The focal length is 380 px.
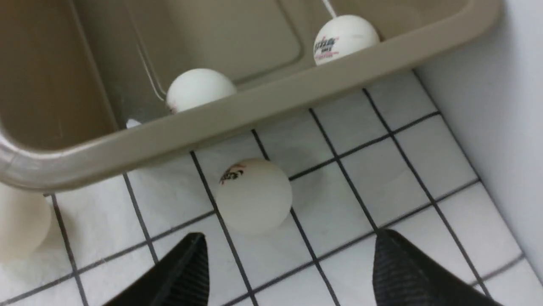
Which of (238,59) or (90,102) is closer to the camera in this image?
(90,102)

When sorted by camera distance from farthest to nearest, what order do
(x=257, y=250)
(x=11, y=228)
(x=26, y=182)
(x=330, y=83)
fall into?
1. (x=257, y=250)
2. (x=11, y=228)
3. (x=330, y=83)
4. (x=26, y=182)

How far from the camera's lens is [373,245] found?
0.724 feet

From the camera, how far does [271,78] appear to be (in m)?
0.249

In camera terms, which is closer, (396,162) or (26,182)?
(26,182)

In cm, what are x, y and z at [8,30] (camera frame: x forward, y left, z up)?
(16.9, 11.9, 5.7)

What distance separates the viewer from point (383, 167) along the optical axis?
9.31 inches

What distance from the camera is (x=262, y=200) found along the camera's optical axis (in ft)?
0.640

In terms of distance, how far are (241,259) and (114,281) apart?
0.067m

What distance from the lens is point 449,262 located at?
221 mm

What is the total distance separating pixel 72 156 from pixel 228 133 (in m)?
0.054

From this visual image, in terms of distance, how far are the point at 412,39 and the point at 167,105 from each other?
130 mm

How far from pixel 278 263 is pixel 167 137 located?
0.350 ft

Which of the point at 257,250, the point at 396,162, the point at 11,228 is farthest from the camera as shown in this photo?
the point at 396,162

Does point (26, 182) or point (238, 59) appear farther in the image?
point (238, 59)

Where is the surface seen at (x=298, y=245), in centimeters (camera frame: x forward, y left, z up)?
(21.7, -1.1, -4.8)

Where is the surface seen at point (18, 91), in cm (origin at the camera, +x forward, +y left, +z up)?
(15.6, 10.5, 2.8)

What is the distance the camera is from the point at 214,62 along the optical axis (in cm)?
24.8

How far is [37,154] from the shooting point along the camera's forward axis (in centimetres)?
13.2

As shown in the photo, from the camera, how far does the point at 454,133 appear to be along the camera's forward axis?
247 millimetres

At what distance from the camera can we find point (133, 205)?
217mm

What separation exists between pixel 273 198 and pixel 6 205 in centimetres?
12.5

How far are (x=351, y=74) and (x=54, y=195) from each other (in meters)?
0.174
